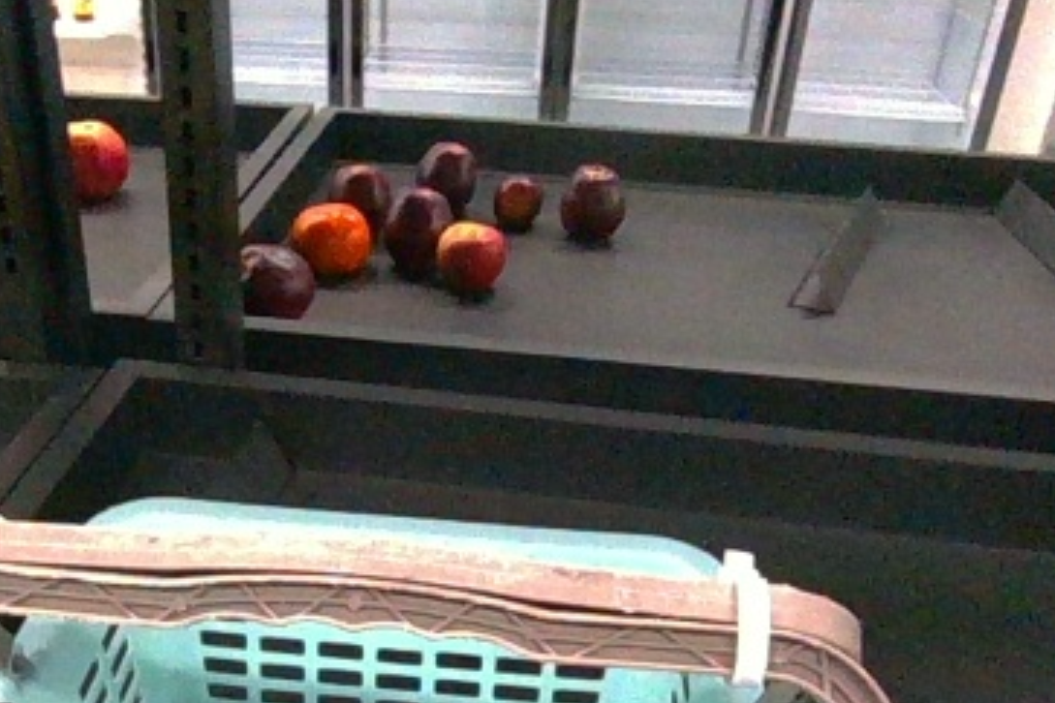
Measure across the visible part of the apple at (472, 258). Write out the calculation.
Real size: about 7.7 cm
Edges: (472, 222), (472, 294)
Size in pixels = 294 - 222 = 72 px
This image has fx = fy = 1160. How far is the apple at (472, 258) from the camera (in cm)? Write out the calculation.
Depth = focal length * real size / size in pixels = 1160 * 7.7 / 72 = 124.1 cm
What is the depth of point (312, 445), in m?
0.904
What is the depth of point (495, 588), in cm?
29.3
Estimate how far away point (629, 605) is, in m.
0.290
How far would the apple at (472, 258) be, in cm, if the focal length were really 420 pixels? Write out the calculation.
Depth = focal length * real size / size in pixels = 420 * 7.7 / 72 = 44.9 cm
